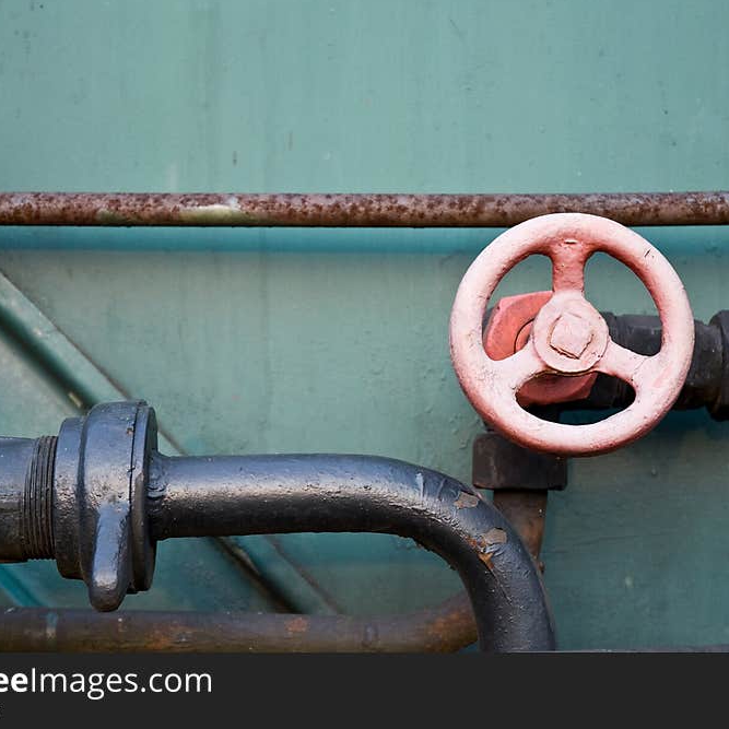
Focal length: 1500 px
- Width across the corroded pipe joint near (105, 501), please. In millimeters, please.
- 43 mm
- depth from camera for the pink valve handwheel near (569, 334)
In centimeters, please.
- 75.5 cm
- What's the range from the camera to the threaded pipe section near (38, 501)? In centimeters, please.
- 73.6 cm
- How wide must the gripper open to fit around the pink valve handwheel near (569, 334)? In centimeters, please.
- 11.9 cm
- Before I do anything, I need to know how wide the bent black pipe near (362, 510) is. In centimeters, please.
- 3.8 cm
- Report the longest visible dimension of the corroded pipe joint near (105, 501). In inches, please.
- 3.9 in
